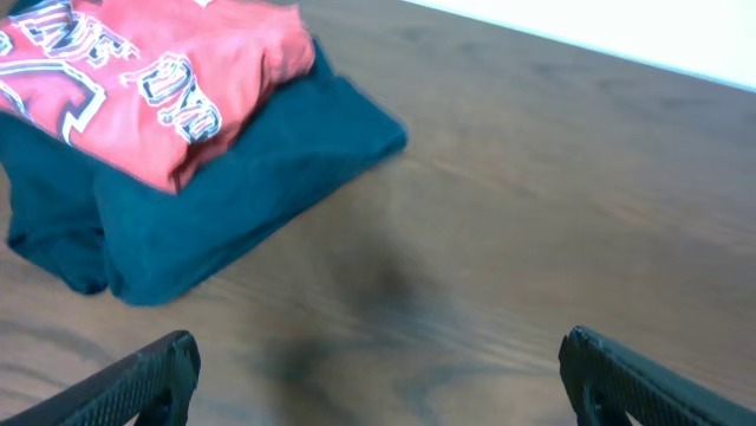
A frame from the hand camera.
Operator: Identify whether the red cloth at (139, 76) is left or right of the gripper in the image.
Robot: For the red cloth at (139, 76), it's left.
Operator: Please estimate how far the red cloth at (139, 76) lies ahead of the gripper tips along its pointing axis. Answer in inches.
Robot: Around 8.2 inches to go.
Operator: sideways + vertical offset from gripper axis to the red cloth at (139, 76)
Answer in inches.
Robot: Go 6.6 inches left and 1.6 inches up.
